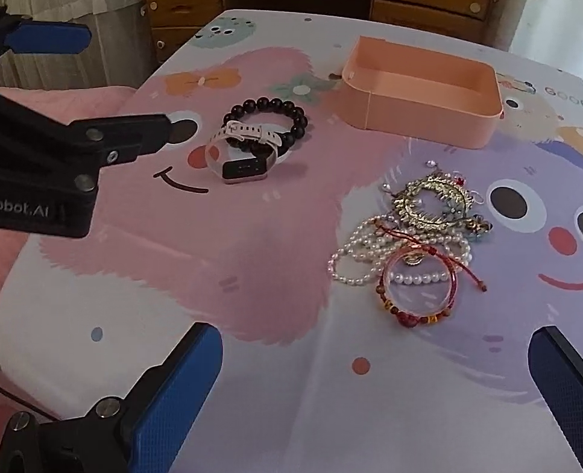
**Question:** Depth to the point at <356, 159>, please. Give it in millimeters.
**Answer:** Maybe 359 mm.

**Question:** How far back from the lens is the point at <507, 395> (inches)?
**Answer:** The camera is 8.6 in from the point at <507, 395>.

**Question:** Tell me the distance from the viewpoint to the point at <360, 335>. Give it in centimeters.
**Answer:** I'd estimate 26.0 cm.

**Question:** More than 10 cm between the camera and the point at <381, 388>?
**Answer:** yep

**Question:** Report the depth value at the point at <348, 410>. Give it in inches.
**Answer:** 9.1 in, roughly.

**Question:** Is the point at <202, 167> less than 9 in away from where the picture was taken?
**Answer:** nope

